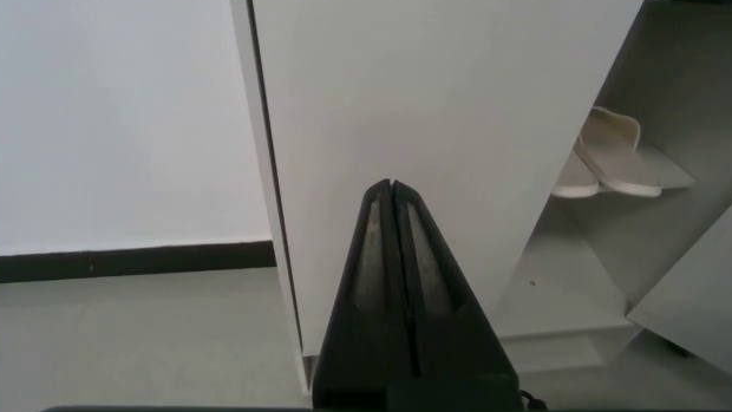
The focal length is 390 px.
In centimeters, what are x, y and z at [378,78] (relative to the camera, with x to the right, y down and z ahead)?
(0.8, -8.0, 24.3)

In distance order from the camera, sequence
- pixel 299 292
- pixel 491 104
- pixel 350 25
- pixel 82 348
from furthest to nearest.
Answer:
pixel 82 348, pixel 299 292, pixel 491 104, pixel 350 25

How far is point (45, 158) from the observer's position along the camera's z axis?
554 mm

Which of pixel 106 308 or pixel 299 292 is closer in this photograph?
pixel 299 292

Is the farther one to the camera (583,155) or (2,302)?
(2,302)

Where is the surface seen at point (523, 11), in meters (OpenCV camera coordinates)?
(0.094, -0.117, 0.230)

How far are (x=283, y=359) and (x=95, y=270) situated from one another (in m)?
0.400

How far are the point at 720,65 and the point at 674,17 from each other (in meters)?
0.096

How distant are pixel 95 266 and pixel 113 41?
436 millimetres

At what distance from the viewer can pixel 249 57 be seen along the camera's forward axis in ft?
0.711

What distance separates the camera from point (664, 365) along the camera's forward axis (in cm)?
67.0

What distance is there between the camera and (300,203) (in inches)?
11.80

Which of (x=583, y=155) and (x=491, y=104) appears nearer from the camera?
(x=491, y=104)

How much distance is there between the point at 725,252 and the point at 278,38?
1.708 feet

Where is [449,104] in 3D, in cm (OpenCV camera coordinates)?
(5.7, -7.0, 26.5)

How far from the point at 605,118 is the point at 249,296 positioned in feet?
2.071

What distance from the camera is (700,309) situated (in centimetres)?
48.2

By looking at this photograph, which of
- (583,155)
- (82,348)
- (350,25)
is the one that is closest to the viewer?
(350,25)

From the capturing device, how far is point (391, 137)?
0.275 meters

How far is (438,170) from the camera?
30.4cm

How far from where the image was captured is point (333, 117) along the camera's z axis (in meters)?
0.255

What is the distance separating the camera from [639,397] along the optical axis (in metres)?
0.628

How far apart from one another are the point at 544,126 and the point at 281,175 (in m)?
0.201
